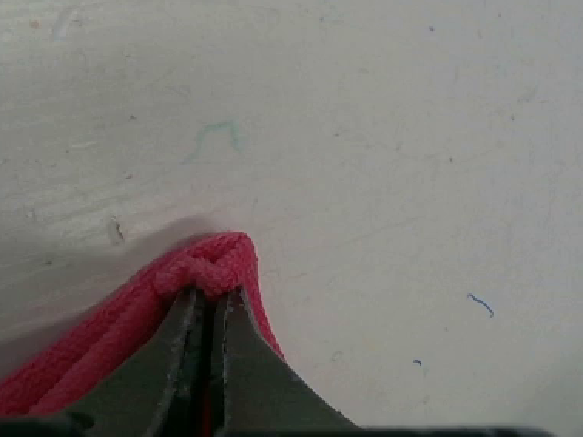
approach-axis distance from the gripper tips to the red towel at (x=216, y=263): 0.7 centimetres
